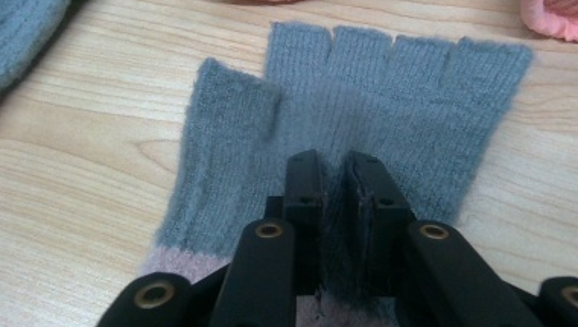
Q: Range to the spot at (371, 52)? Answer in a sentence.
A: The spot at (371, 52) lies at roughly 12.3 cm from the camera.
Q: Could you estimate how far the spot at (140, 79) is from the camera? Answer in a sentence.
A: The depth of the spot at (140, 79) is 14.9 cm.
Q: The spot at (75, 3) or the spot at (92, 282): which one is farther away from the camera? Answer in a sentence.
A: In terms of distance to the camera, between the spot at (75, 3) and the spot at (92, 282) the larger belongs to the spot at (75, 3).
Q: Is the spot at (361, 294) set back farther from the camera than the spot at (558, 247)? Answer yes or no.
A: No.
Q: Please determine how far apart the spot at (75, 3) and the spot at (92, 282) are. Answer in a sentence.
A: In the real scene, the spot at (75, 3) and the spot at (92, 282) are separated by 14.3 cm, point to point.
